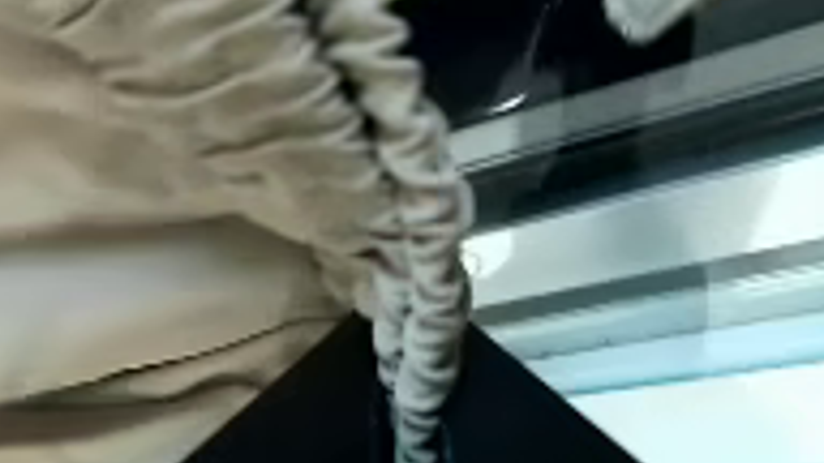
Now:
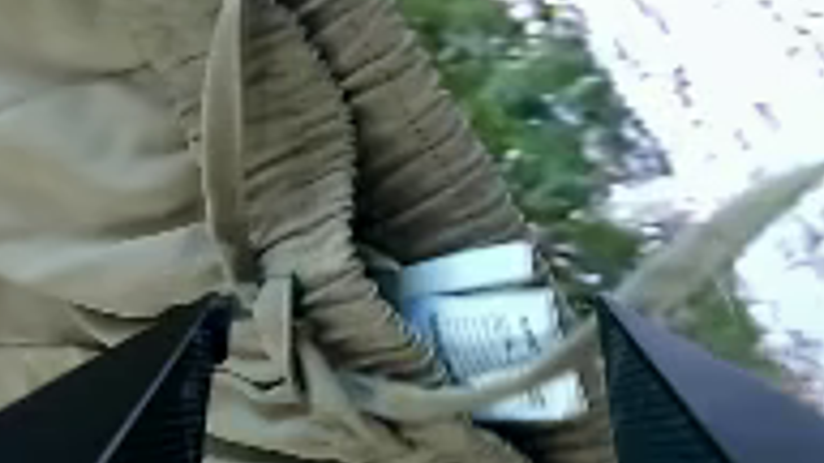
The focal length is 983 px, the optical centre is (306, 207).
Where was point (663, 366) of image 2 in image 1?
on the gripper
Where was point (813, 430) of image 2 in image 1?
on the gripper
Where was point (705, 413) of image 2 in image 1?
on the gripper
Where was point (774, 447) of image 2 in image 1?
on the gripper
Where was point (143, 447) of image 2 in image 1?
on the gripper
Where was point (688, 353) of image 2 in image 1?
on the gripper
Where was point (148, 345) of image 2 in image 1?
on the gripper
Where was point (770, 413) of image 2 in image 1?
on the gripper
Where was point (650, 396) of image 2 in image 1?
on the gripper
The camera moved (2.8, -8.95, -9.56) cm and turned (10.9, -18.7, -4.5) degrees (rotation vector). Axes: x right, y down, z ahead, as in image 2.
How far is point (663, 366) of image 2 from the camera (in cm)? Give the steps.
In image 1: it moves with the camera, so can't triangulate
Depth by eye ≈ 13.5 cm
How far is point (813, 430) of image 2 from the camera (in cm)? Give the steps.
In image 1: it moves with the camera, so can't triangulate
Depth by eye ≈ 11.5 cm
